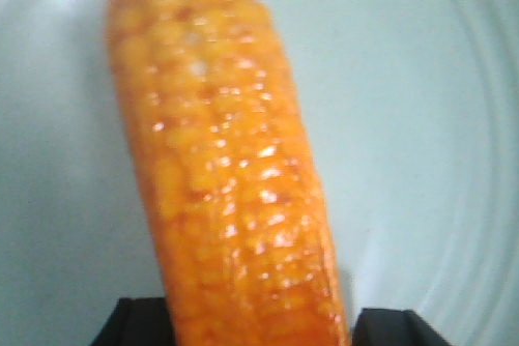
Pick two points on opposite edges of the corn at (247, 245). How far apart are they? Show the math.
Real span ~ 3.2 cm
Edge pixels: (160, 263), (330, 229)
Apparent span = sqrt((330 - 160)**2 + (263 - 229)**2) = 173 px
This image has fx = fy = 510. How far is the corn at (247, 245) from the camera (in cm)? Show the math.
Distance from the camera = focal length * real span / apparent span = 510 * 3.2 / 173 = 9.4 cm
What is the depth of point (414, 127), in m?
0.138
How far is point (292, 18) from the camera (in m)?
0.127
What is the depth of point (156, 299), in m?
0.109
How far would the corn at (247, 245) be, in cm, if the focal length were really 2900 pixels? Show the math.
Distance from the camera = focal length * real span / apparent span = 2900 * 3.2 / 173 = 53.6 cm
